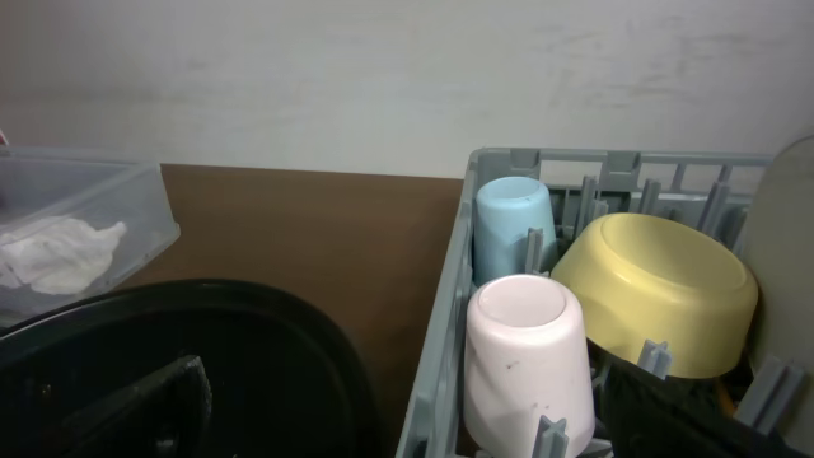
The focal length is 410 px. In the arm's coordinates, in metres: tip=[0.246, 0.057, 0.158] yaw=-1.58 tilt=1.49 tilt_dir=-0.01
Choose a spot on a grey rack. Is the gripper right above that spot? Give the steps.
Grey rack: pixel (710, 209)
Where the gripper would land: below the picture
Offset right in the picture ≈ 0.275 m
Offset up in the picture ≈ 0.275 m
Picture right, in the arm's axes = (cos(yaw), sin(yaw)) = (cos(-1.58), sin(-1.58)) = (-0.009, -1.000)
Picture up, in the arm's axes = (-sin(yaw), cos(yaw)) = (1.000, -0.009)
Move = offset right × picture right + offset up × picture up = 0.275 × (-0.009, -1.000) + 0.275 × (1.000, -0.009) = (0.273, -0.277) m
Goal = tip + move = (0.246, 0.057) + (0.273, -0.277) = (0.519, -0.220) m
Length of the move = √(0.273² + (-0.277)²) = 0.389 m
Lined up (within 0.02 m)? 0.389 ≥ 0.02, so no
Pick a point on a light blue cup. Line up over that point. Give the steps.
Light blue cup: pixel (513, 199)
Where the gripper would land: below the picture
Offset right in the picture ≈ 0.079 m
Offset up in the picture ≈ 0.225 m
Picture right, in the arm's axes = (cos(yaw), sin(yaw)) = (cos(-1.58), sin(-1.58)) = (-0.009, -1.000)
Picture up, in the arm's axes = (-sin(yaw), cos(yaw)) = (1.000, -0.009)
Move = offset right × picture right + offset up × picture up = 0.079 × (-0.009, -1.000) + 0.225 × (1.000, -0.009) = (0.224, -0.081) m
Goal = tip + move = (0.246, 0.057) + (0.224, -0.081) = (0.470, -0.024) m
Length of the move = √(0.224² + (-0.081)²) = 0.238 m
Lined up before moving (within 0.02 m)? 0.238 ≥ 0.02, so no
